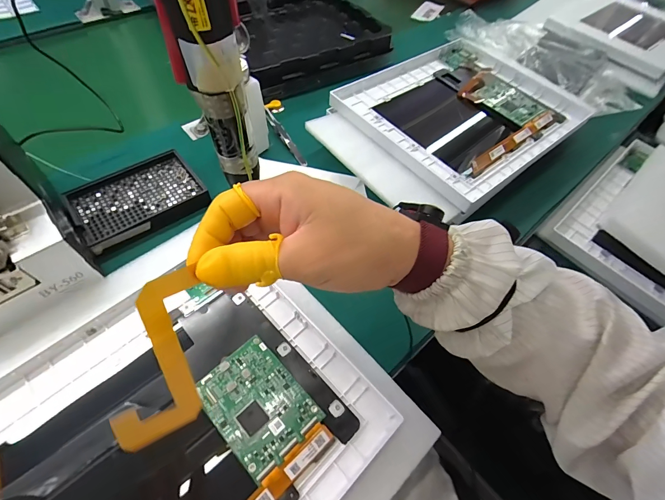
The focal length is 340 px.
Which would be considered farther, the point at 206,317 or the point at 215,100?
the point at 206,317

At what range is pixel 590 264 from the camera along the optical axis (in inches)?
16.81

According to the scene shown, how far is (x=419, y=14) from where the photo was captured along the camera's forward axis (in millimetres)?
781

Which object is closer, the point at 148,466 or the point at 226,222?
the point at 226,222

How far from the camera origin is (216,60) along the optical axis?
20.2 centimetres

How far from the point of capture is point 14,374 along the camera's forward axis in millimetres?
281

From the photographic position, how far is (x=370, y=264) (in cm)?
18.1

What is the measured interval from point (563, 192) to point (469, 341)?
1.289 ft

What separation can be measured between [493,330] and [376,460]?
148 mm

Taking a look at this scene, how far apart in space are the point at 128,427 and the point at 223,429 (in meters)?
0.113

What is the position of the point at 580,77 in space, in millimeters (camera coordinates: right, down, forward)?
(425, -297, 578)

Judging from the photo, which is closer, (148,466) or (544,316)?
(544,316)

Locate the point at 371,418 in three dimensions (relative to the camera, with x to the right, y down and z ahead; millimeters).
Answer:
(35, 147, 294)

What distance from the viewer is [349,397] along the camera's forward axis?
0.983ft

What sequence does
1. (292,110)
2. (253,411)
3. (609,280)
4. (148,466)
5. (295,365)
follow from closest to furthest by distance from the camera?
(253,411) < (295,365) < (148,466) < (609,280) < (292,110)

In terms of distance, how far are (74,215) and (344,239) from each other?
35.4cm

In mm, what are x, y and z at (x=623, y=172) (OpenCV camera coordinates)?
(437, -115, 504)

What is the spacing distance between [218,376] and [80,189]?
0.296m

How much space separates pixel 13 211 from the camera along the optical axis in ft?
0.972

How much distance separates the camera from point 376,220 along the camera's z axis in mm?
186

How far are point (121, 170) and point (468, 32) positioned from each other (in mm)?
658

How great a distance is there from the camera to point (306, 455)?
267mm

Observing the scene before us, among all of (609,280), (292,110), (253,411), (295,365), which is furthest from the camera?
(292,110)
